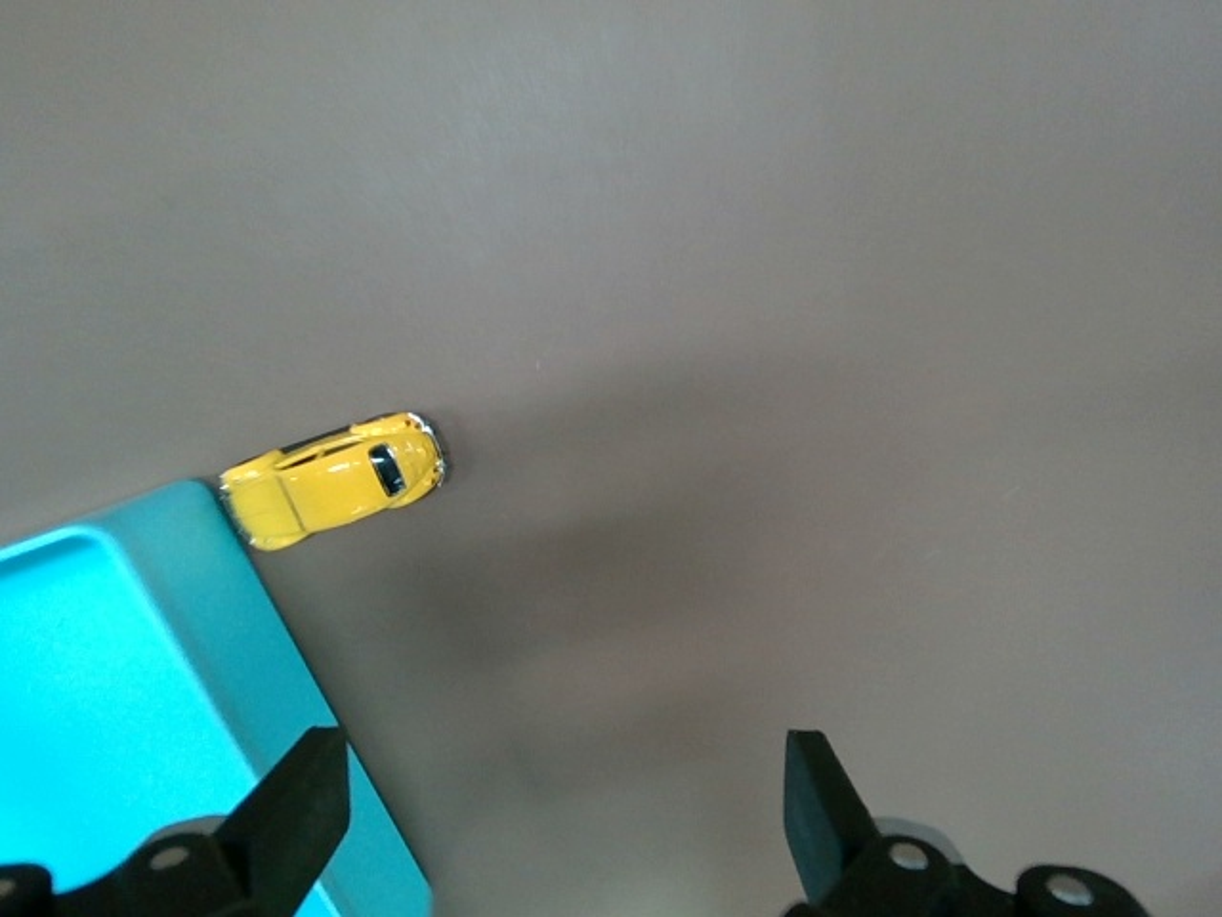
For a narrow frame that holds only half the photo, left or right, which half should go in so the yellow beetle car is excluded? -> right
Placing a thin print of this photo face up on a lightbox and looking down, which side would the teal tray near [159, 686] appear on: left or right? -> left
